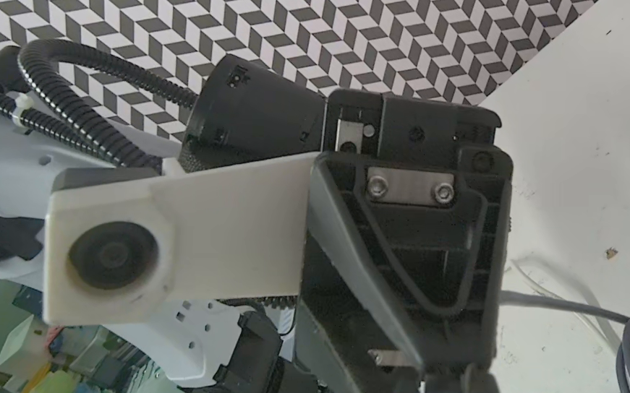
Which one is farther, camera-wise: the spot at [595, 319] or the spot at [117, 306]?
spot at [595, 319]
Estimate the distance between the camera and the spot at [393, 212]. Answer in millimetres. Leave out the unit.
145
From where the camera is, is the spot at [302, 4] the more distant one compared to the spot at [284, 95]?
Yes.
From the camera's point of view, how much farther is the spot at [579, 154] than the spot at [71, 275]? Answer in millimetres. Leave out the unit.
290
